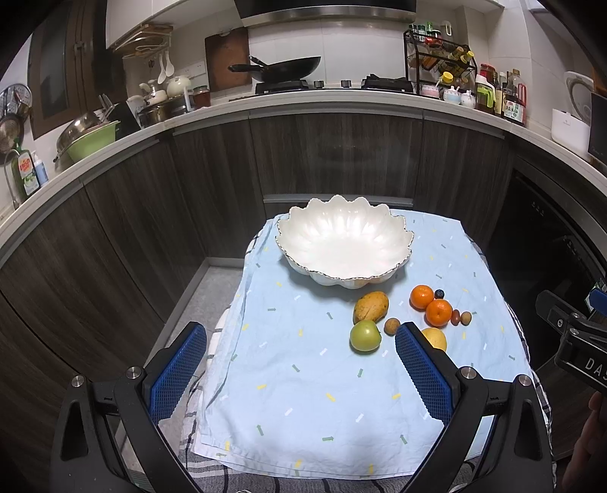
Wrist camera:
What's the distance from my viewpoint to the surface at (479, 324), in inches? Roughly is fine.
13in

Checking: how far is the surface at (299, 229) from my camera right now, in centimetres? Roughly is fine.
54cm

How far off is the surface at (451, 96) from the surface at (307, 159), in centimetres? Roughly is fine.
74cm

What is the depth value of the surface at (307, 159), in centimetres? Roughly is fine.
77cm

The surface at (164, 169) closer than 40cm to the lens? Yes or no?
no

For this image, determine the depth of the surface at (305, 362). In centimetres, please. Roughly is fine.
33cm

